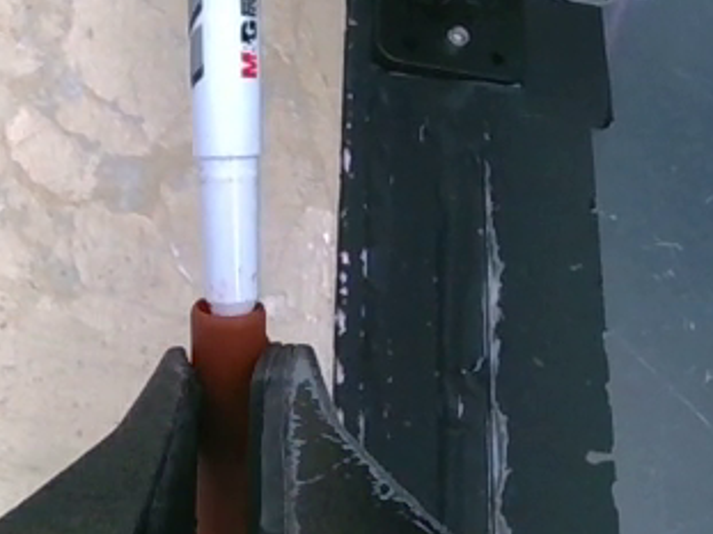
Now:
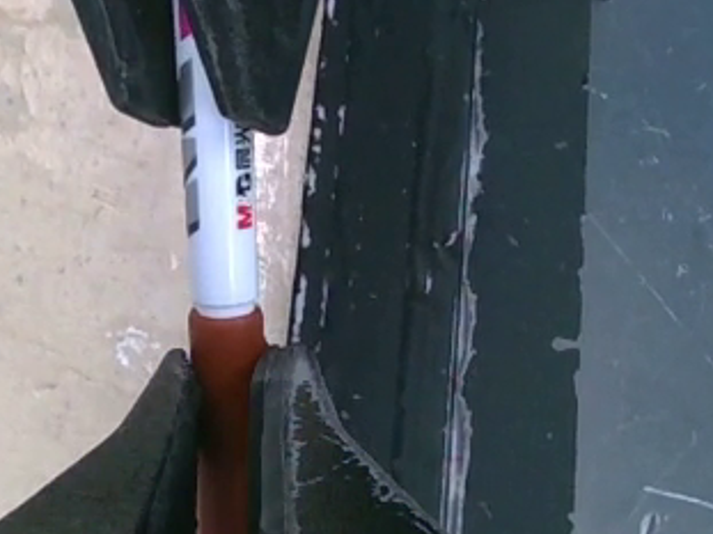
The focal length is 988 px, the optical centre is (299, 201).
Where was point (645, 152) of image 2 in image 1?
[659, 266]
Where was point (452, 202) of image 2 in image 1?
[476, 330]
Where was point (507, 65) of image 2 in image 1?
[517, 197]
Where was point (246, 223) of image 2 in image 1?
moved
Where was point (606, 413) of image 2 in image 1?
[648, 523]
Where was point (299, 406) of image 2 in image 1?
on the gripper
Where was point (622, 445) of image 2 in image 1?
out of view
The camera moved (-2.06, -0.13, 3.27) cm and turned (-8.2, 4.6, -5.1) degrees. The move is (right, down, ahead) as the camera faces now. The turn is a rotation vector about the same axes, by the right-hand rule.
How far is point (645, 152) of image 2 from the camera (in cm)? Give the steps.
In image 1: (659, 266)
Lens distortion: small
With the camera's turn undone = (659, 266) rotated by (8.2, -4.6, 5.1) degrees = (570, 152)
Disparity in x = 570 - 645 = -75 px
Pixels from centre = 570 - 299 = 271 px
Depth = (focal length * move right - pixels from centre * move ahead) / disparity = (988 * (-2.06) - 271 * 3.27) / (-75) = (-2035.28 - 886.17) / (-75) = -2921.45 / (-75) = 39.0 cm
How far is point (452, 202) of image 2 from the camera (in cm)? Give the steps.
In image 1: (476, 330)
Lens distortion: small
With the camera's turn undone = (476, 330) rotated by (8.2, -4.6, 5.1) degrees = (388, 199)
Disparity in x = 388 - 452 = -64 px
Pixels from centre = 388 - 299 = 89 px
Depth = (focal length * move right - pixels from centre * move ahead) / disparity = (988 * (-2.06) - 89 * 3.27) / (-64) = (-2035.28 - 291.03) / (-64) = -2326.31 / (-64) = 36.3 cm
